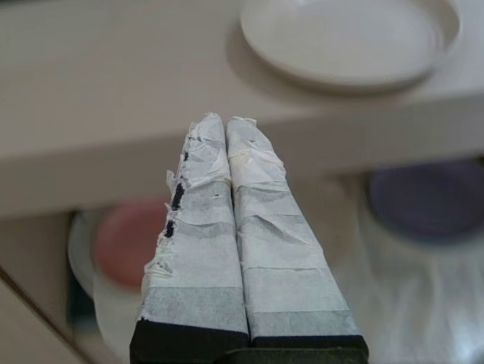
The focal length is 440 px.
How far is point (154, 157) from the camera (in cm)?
39.8
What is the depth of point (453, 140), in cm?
42.0
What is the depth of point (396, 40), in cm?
42.6
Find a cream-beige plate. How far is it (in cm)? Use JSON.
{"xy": [354, 28], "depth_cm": 44.5}
